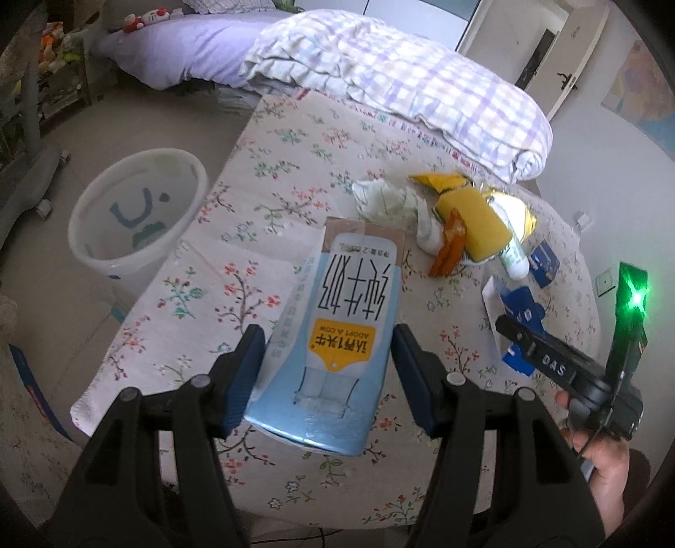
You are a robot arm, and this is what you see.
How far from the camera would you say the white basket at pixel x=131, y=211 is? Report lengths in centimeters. I'd estimate 30.4 centimeters.
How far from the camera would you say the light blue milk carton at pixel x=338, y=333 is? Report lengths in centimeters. I'd estimate 10.7 centimeters.
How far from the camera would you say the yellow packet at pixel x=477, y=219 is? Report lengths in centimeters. I'd estimate 24.8 centimeters.
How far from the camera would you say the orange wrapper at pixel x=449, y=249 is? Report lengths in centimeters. I'd estimate 24.0 centimeters.
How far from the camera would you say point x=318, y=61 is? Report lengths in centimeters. I'd estimate 40.2 centimeters.
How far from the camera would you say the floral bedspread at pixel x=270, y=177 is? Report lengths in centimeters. I'd estimate 26.9 centimeters.
